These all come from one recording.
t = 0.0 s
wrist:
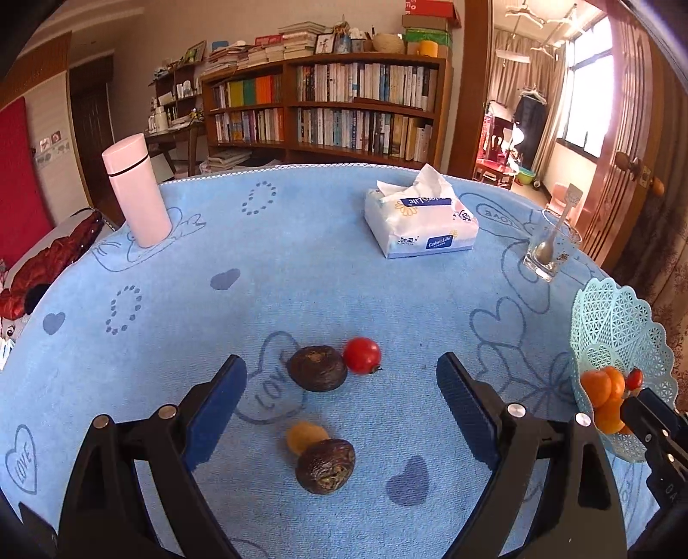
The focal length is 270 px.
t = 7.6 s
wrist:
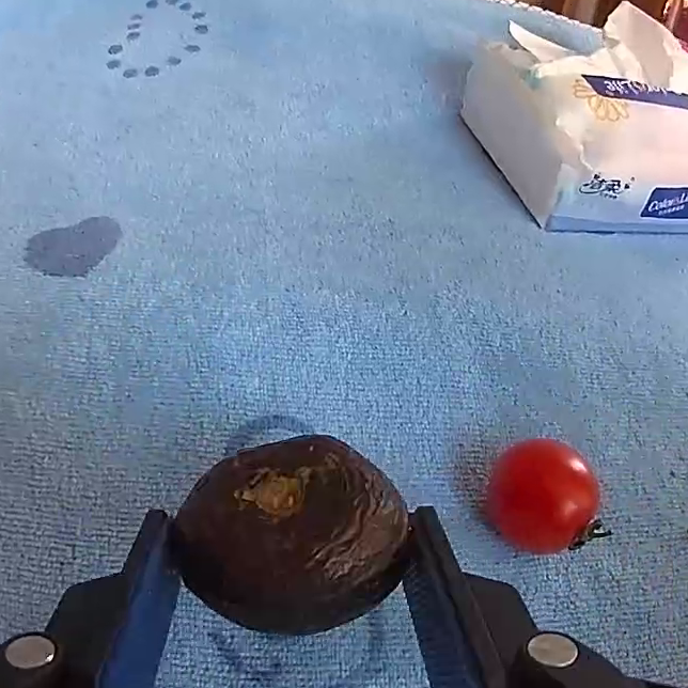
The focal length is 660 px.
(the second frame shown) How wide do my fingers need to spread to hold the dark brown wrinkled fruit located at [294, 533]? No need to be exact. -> 4 cm, roughly.
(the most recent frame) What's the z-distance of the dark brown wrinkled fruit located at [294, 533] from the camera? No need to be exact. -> Around 11 cm.
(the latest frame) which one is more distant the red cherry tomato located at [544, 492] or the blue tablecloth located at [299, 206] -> My answer is the blue tablecloth.
